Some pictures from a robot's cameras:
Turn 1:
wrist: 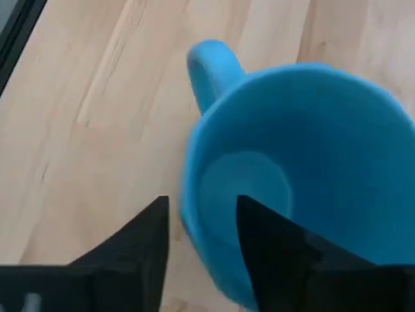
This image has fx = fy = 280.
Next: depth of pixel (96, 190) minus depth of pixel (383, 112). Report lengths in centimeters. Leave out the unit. 7.0
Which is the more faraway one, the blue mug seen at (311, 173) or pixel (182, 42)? pixel (182, 42)
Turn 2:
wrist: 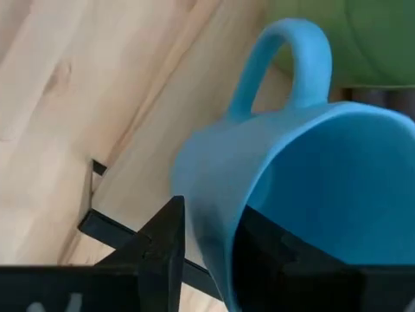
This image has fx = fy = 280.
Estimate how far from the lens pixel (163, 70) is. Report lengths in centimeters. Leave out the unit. 30.1
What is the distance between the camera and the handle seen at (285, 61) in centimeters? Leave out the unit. 17.8
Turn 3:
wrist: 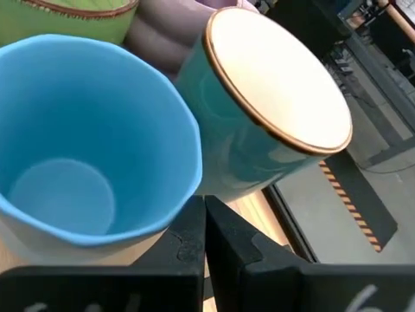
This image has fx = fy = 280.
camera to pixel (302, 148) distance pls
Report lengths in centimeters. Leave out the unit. 12.4
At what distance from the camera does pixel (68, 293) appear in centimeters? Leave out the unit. 3.3
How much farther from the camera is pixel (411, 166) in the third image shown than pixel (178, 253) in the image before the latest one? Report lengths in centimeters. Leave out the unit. 337.6
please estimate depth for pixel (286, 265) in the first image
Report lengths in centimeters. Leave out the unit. 7.1
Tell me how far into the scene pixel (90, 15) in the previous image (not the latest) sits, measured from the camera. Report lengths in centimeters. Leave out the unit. 26.6
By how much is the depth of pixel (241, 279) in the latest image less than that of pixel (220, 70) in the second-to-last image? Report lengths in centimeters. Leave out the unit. 10.9
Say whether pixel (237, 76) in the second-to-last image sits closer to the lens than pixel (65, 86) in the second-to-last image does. yes
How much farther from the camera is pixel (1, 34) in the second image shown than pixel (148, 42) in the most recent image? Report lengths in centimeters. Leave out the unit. 7.0
